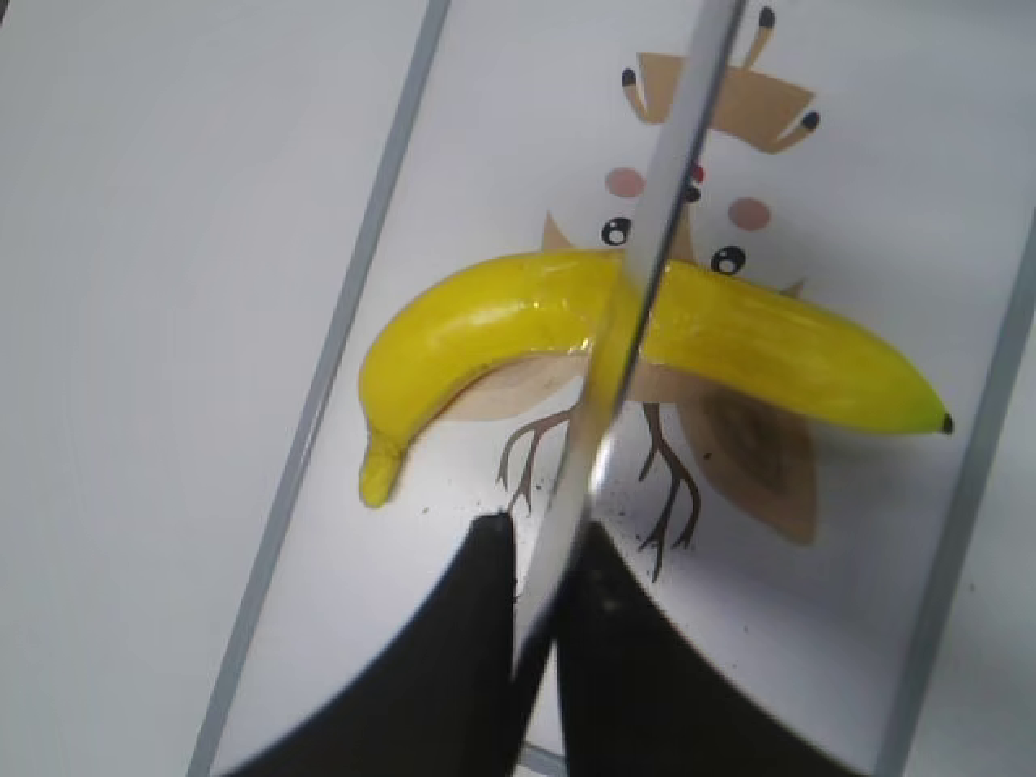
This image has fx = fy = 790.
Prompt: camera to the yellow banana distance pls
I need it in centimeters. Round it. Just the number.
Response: 24

